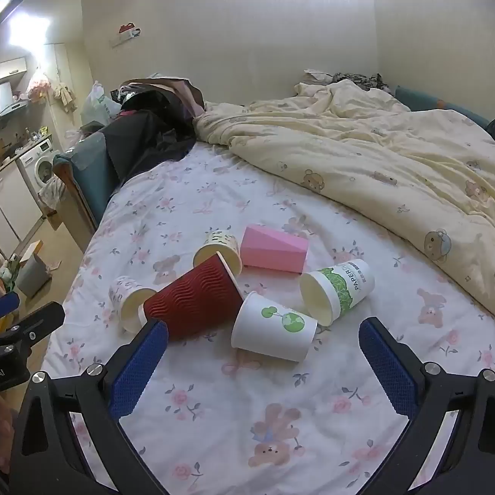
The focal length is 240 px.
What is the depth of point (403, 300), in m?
0.283
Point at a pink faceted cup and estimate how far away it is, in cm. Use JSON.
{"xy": [274, 249], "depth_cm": 33.5}
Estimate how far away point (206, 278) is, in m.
0.263
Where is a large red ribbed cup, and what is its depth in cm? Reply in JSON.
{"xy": [196, 300], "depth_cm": 25.7}
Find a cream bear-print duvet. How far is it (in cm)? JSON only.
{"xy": [405, 163], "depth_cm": 45.3}
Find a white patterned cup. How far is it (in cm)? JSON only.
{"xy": [128, 300], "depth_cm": 25.9}
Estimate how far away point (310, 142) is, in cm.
51.7
